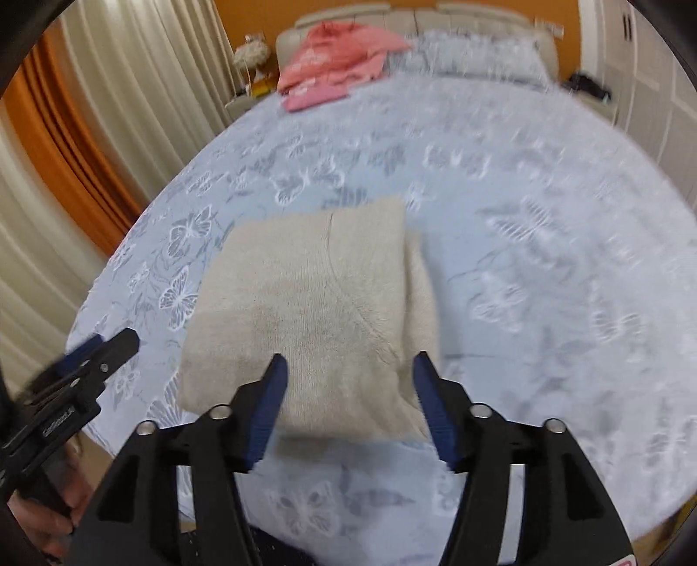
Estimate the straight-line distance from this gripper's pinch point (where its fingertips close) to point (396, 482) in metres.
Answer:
0.169

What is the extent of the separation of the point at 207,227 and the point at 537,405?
622 millimetres

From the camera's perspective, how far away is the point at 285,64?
4.067ft

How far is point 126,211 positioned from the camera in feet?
3.142

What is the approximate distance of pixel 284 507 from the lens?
0.208 m

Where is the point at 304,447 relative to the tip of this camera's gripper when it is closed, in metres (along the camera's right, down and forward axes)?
(-0.051, 0.122, 0.116)

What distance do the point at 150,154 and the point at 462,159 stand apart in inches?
60.95

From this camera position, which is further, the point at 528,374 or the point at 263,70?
the point at 263,70

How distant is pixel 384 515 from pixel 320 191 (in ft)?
1.654

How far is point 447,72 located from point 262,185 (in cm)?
110.2

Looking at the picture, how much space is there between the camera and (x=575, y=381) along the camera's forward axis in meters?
0.210

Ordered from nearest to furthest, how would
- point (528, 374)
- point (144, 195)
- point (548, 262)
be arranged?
point (528, 374)
point (548, 262)
point (144, 195)

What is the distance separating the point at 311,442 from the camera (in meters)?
0.247

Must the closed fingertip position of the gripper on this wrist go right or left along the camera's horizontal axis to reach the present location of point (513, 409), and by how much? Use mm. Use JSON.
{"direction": "right", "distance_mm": 153}

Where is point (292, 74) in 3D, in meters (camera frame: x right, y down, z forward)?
(-0.302, -1.100, 1.007)

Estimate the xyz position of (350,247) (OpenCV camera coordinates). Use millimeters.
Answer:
(-2, -52, 306)

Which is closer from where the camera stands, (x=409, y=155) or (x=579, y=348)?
(x=579, y=348)

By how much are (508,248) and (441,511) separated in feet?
1.039

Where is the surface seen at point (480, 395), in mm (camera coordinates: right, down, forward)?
(122, 97, 226)

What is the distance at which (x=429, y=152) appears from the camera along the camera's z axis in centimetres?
49.9

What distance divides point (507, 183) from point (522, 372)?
1.151 feet

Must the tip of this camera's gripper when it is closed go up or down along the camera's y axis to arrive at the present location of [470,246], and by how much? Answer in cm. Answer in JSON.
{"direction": "up", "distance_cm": 9.8}

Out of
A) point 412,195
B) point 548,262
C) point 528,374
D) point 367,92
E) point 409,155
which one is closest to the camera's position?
point 528,374

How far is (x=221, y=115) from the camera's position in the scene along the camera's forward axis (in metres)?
1.500

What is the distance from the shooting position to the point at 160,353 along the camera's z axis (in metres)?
0.346

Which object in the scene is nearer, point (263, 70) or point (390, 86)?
point (390, 86)

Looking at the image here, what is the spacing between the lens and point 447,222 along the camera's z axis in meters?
0.359
